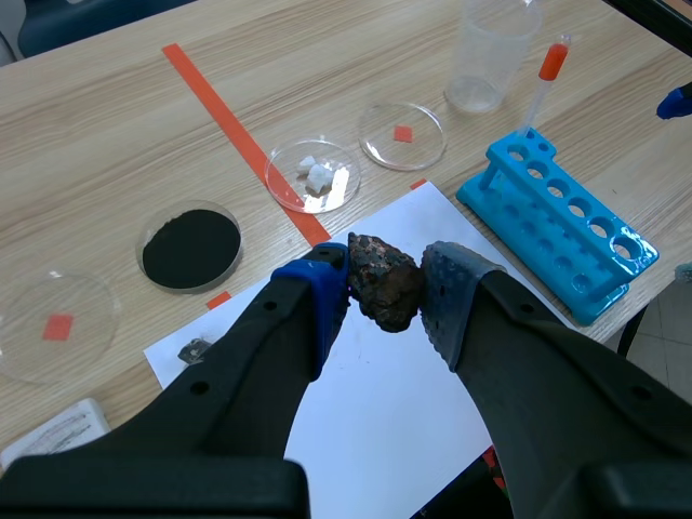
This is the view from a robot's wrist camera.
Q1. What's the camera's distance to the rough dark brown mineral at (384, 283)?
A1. around 13.5 centimeters

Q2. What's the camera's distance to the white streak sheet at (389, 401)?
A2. around 31.8 centimeters

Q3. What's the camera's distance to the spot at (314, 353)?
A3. around 12.2 centimeters

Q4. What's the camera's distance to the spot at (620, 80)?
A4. around 50.8 centimeters

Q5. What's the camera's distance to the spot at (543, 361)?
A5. around 8.7 centimeters

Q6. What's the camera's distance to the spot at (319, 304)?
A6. around 11.5 centimeters

